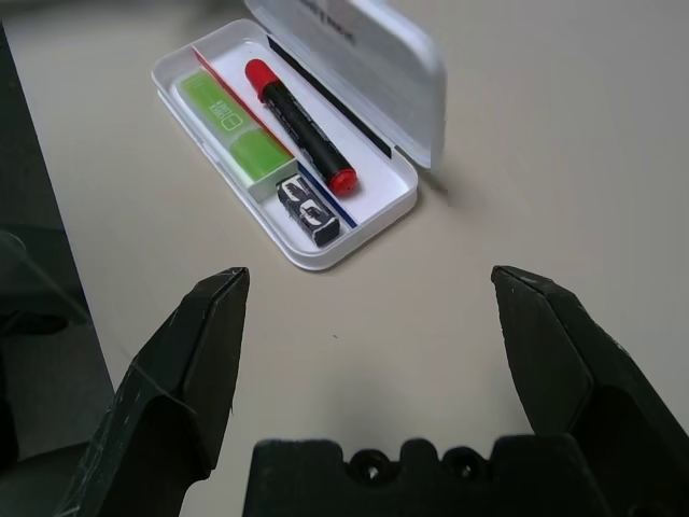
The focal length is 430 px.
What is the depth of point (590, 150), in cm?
25.4
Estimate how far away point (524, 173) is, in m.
0.249
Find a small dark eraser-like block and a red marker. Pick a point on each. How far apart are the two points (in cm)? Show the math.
Small dark eraser-like block: at (297, 198), depth ≈ 23.3 cm
Red marker: at (305, 131), depth ≈ 25.2 cm
Offset across the image ≈ 4.2 cm
Depth offset = 25.2 - 23.3 = 1.9 cm
Straight-line distance = √(offset across the image² + depth offset²) = √(4.2² + 1.9²) = 4.6 cm
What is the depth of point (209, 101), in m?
0.274
